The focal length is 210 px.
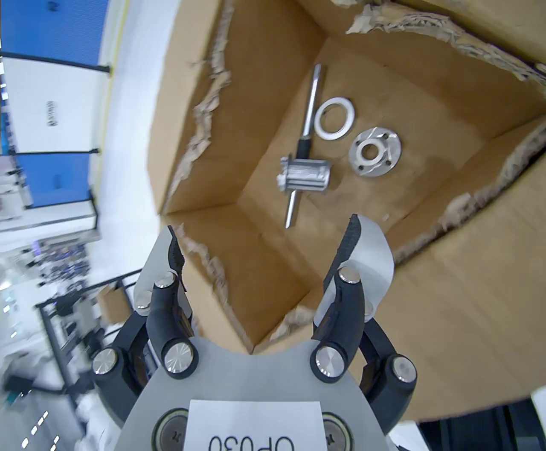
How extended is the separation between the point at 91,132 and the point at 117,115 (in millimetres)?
842

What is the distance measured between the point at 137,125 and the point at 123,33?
3.309 ft

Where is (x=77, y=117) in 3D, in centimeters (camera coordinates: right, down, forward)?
(-248.8, -130.6, 257.0)

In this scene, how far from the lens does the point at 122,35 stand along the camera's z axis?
6.581ft

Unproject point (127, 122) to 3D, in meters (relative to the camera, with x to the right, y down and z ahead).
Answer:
(-1.551, -1.053, 2.258)

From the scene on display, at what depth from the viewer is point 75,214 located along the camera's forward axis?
3732mm

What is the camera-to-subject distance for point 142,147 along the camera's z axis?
2.109 meters

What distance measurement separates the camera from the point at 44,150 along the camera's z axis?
2.658 m

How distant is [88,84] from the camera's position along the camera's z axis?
91.24 inches

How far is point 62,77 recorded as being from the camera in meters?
2.093

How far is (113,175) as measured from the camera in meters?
2.907

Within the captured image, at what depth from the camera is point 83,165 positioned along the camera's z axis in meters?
3.226

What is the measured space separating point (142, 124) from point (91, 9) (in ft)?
3.993

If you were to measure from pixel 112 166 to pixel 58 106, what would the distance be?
2.998ft

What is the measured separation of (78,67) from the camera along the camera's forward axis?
210.9 centimetres

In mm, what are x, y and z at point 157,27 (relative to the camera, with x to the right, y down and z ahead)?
(-871, -1545, 1562)
